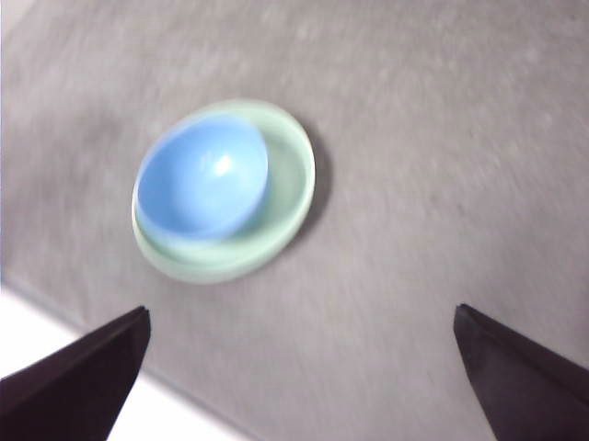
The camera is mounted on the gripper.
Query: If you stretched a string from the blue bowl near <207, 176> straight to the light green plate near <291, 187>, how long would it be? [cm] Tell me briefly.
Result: 10 cm or so.
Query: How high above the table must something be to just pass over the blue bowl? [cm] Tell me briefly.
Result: Its top is 5 cm up.
